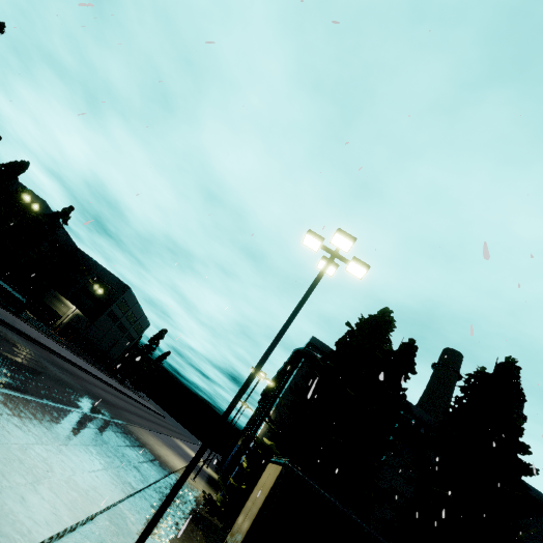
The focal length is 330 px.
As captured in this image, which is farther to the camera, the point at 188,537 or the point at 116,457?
the point at 116,457

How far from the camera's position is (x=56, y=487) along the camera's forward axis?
7634 mm

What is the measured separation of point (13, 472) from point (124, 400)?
147 feet

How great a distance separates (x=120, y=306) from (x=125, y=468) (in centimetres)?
6298

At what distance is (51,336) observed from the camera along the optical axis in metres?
41.5

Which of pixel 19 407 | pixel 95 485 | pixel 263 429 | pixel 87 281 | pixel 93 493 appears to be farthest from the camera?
pixel 87 281

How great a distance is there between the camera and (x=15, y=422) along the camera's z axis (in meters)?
9.05

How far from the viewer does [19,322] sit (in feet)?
99.6

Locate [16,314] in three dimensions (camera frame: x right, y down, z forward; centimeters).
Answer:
(-2733, 454, 3423)

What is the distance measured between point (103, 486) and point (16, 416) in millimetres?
3304

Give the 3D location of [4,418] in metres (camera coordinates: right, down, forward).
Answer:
(-7.19, 3.93, 8.76)

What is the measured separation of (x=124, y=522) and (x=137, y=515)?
142 centimetres

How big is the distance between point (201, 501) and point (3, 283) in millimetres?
26684

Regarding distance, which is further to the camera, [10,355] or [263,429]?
[263,429]

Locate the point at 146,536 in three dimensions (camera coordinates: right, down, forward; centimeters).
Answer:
(-279, 587, 757)

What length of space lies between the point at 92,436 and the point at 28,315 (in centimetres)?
3780

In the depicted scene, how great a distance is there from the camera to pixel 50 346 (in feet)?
106

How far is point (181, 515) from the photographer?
14.9 metres

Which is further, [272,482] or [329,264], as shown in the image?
[329,264]

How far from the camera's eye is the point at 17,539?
5152 millimetres

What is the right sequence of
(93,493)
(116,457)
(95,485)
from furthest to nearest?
(116,457) > (95,485) > (93,493)

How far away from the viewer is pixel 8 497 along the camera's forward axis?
589 centimetres

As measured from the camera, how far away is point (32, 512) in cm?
608
